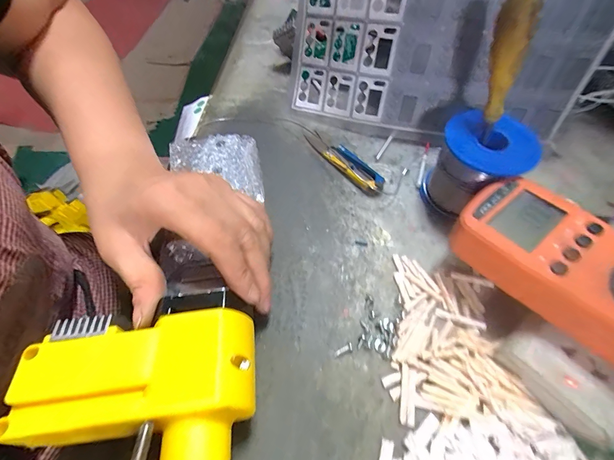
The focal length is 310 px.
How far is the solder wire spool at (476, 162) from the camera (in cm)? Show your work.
Edge pixels: (428, 200), (536, 135)
Physical size ≈ 10.1 cm
Size in the image = √((536 − 428)² + (200 − 135)²) = 126 px
Depth = focal length × physical size / size in the image = 310 × 10.1 / 126 = 24.8 cm
